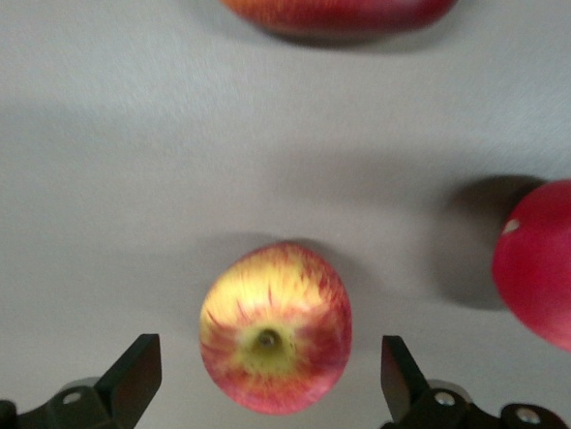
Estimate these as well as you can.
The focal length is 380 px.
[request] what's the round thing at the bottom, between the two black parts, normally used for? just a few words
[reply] eating as a snack or cooking
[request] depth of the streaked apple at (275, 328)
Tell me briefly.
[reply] Maybe 16.0 cm.
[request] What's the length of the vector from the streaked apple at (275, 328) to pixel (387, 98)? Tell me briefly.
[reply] Best guess: 12.7 cm.
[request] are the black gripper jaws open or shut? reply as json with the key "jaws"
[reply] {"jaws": "open"}
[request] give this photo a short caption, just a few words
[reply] apples on a plain grey surface
